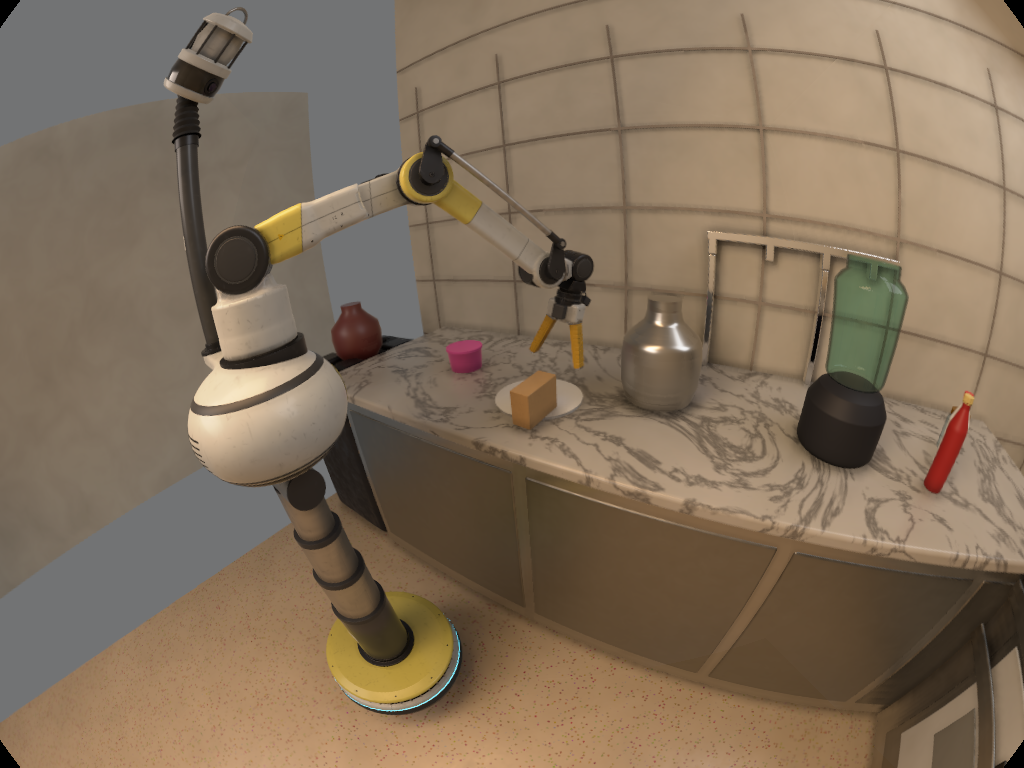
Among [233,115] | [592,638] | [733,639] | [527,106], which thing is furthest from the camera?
[233,115]

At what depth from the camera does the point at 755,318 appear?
3.603 feet

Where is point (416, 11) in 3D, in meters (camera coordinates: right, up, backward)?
(-0.495, 1.933, -1.218)

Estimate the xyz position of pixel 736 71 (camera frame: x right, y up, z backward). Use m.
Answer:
(0.734, 1.022, -0.767)

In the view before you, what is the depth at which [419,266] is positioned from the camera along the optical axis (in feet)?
6.206

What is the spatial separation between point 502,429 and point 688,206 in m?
0.961

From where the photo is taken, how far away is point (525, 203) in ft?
4.664

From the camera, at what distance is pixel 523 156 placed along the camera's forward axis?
1.334 metres

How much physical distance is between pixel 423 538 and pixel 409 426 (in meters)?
0.606

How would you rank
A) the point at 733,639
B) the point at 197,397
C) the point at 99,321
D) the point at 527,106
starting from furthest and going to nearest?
1. the point at 99,321
2. the point at 527,106
3. the point at 733,639
4. the point at 197,397

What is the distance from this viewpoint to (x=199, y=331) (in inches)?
86.82

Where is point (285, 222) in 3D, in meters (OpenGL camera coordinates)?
(-0.382, 0.272, -0.513)

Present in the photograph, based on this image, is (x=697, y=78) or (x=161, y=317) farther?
(x=161, y=317)

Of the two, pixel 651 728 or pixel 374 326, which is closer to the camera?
pixel 651 728

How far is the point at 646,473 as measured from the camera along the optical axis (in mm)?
750

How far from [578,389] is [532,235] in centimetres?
72.4

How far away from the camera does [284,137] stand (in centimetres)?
235.6

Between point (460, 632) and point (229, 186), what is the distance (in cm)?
339.4

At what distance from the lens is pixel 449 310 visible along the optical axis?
6.205 ft

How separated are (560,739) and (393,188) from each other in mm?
1595

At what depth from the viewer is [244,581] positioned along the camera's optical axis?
140.9cm

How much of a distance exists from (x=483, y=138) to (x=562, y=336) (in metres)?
0.946

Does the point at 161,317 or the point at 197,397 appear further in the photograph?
the point at 161,317
